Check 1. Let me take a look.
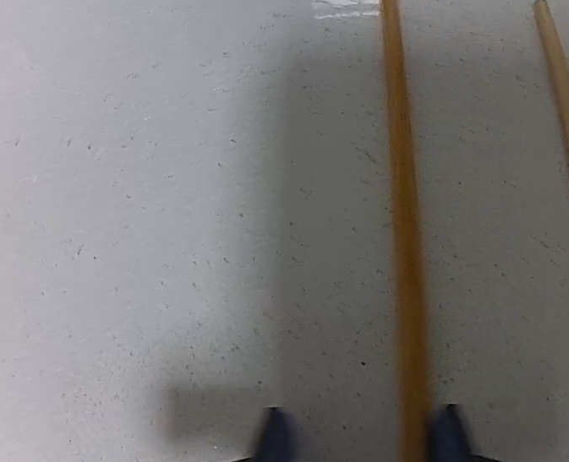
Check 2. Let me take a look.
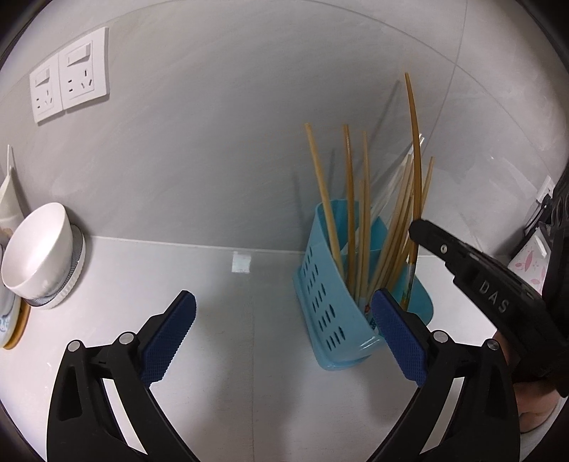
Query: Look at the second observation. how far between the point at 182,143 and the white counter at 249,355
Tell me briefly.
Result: approx 265 mm
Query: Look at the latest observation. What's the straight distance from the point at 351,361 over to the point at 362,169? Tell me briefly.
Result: About 242 mm.
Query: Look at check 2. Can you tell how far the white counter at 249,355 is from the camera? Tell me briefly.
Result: Approximately 231 mm.
